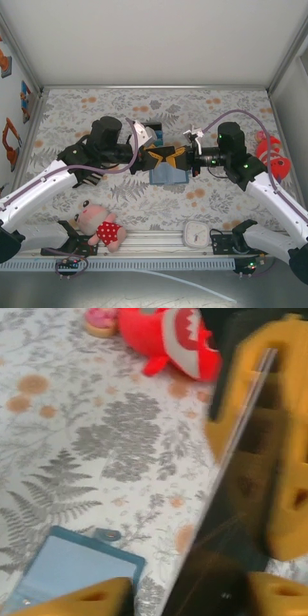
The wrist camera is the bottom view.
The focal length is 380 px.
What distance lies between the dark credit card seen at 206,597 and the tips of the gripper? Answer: 0.016 m.
